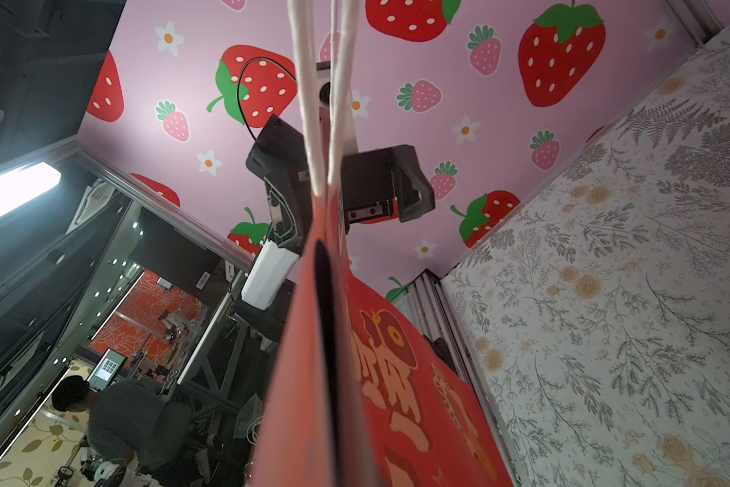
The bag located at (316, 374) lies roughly 0.044 m from the fingertips.
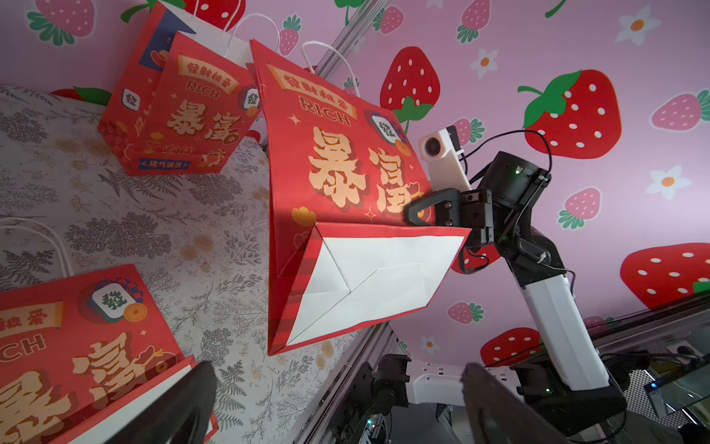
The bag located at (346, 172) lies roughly 0.159 m from the fingertips.
